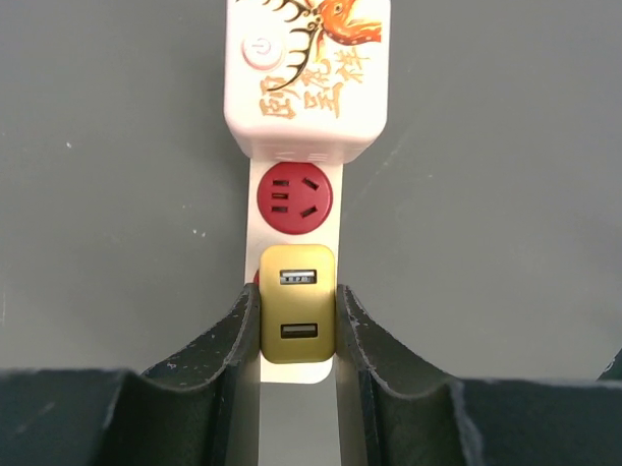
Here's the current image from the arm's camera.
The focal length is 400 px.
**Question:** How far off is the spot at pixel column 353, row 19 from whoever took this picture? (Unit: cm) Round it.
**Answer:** 14 cm

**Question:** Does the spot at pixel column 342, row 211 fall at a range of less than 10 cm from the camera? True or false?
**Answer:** False

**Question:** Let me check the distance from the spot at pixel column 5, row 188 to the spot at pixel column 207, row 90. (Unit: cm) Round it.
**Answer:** 12 cm

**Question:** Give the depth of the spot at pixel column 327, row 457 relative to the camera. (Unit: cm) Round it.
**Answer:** 23 cm

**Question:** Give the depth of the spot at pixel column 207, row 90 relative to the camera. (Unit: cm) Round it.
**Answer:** 22 cm

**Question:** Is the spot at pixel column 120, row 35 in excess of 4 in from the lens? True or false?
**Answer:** True

